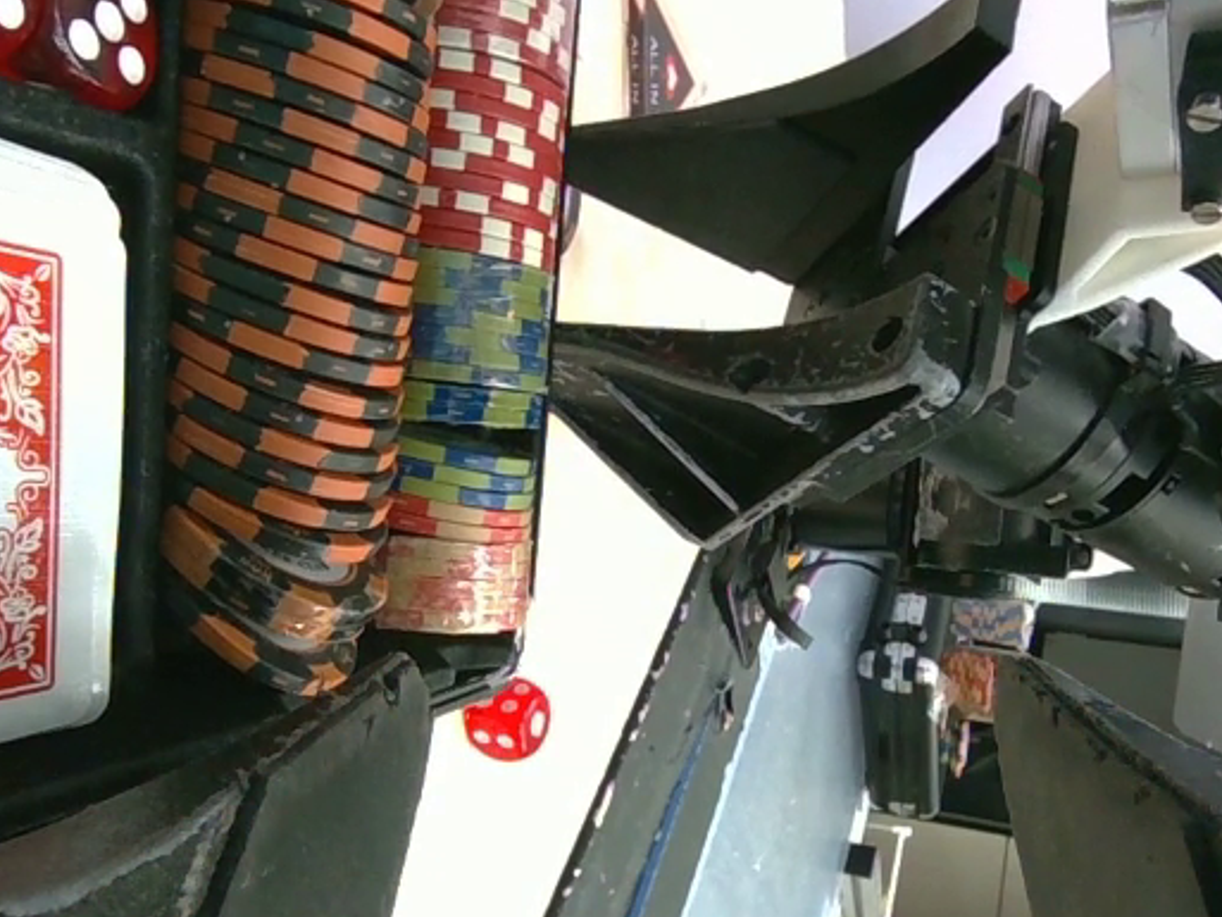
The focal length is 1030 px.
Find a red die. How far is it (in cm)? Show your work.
Pixel: (506, 725)
Endpoints: (476, 745), (550, 701)
Span in the image = √((550 - 476)² + (745 - 701)²) = 86 px
Actual span ≈ 2.3 cm
Distance = focal length · actual span / span in the image = 1030 · 2.3 / 86 = 27.5 cm
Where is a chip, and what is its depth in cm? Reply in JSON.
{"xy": [234, 144], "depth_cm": 13.9}
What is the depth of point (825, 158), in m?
0.254
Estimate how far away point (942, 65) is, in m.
0.226
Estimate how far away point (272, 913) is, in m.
0.096
